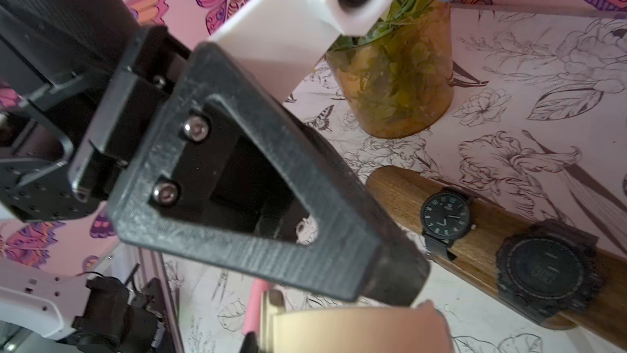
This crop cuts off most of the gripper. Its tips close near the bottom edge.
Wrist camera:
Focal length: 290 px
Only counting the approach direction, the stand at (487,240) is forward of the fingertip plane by 5.0 inches.
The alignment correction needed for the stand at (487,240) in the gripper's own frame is 6.8 inches to the right and 2.1 inches down.
